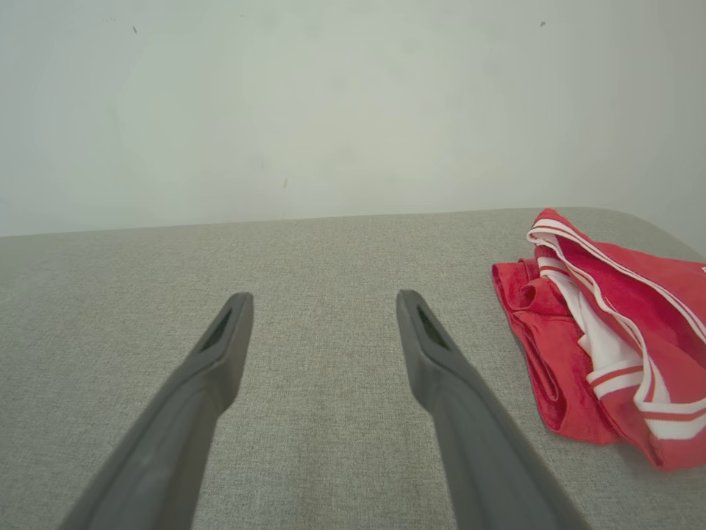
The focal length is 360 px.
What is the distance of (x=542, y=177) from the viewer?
59.1 cm

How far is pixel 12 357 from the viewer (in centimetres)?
25.3

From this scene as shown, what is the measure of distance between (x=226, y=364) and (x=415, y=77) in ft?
1.80

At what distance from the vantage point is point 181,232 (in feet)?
1.49

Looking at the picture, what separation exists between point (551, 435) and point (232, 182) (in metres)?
0.58

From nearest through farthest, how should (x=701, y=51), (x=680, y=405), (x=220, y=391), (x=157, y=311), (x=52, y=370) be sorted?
1. (x=220, y=391)
2. (x=680, y=405)
3. (x=52, y=370)
4. (x=157, y=311)
5. (x=701, y=51)

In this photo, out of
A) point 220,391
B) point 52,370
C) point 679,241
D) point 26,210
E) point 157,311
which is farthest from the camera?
point 26,210

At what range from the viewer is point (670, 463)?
15.3cm

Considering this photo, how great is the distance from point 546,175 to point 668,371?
471 mm

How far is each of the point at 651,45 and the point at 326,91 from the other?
1.460 ft

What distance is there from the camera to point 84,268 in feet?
1.20

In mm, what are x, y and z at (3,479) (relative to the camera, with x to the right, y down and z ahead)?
(-201, 122, 180)

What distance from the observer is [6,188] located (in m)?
0.64

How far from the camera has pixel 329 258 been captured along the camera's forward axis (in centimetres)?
35.2

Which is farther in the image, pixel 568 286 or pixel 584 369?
pixel 568 286

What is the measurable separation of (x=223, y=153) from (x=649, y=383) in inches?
23.74

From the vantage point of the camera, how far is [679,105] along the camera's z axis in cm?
53.3

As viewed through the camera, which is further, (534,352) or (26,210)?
(26,210)

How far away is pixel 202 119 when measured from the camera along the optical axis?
0.57 m

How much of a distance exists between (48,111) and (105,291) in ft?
1.50

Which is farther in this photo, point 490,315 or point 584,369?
point 490,315

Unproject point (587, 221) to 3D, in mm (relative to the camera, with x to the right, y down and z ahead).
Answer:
(272, -50, 429)

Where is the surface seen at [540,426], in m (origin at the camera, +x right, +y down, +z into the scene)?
(0.104, 0.089, 0.195)
